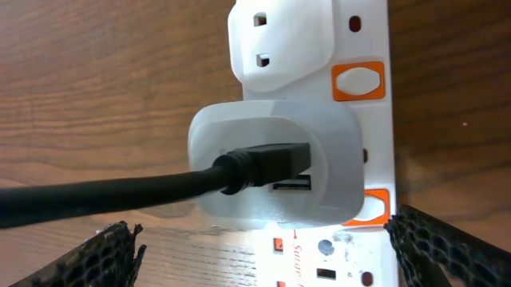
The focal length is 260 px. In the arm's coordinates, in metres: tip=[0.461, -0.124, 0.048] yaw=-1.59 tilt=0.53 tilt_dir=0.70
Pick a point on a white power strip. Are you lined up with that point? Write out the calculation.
White power strip: at (363, 32)
Spot straight below the gripper: (253, 235)
Offset right in the picture ≈ 0.036 m
Offset up in the picture ≈ 0.080 m
Picture right, in the arm's axes = (cos(yaw), sin(yaw)) = (cos(-1.59), sin(-1.59)) = (-0.019, -1.000)
Picture up, in the arm's axes = (-sin(yaw), cos(yaw)) = (1.000, -0.019)
Move = offset right × picture right + offset up × picture up = 0.036 × (-0.019, -1.000) + 0.080 × (1.000, -0.019) = (0.079, -0.038) m
Target = tip + move = (0.461, -0.124) + (0.079, -0.038) = (0.540, -0.162) m
Length of the move = √(0.079² + (-0.038)²) = 0.088 m
Lined up (within 0.02 m)? 0.088 ≥ 0.02, so no
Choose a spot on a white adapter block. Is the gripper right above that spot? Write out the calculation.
White adapter block: at (338, 159)
Spot straight below the gripper: (253, 235)
Offset right in the picture ≈ 0.029 m
Offset up in the picture ≈ 0.030 m
Picture right, in the arm's axes = (cos(yaw), sin(yaw)) = (cos(-1.59), sin(-1.59)) = (-0.019, -1.000)
Picture up, in the arm's axes = (-sin(yaw), cos(yaw)) = (1.000, -0.019)
Move = offset right × picture right + offset up × picture up = 0.029 × (-0.019, -1.000) + 0.030 × (1.000, -0.019) = (0.029, -0.030) m
Target = tip + move = (0.461, -0.124) + (0.029, -0.030) = (0.490, -0.154) m
Length of the move = √(0.029² + (-0.030)²) = 0.042 m
Lined up (within 0.02 m)? 0.042 ≥ 0.02, so no
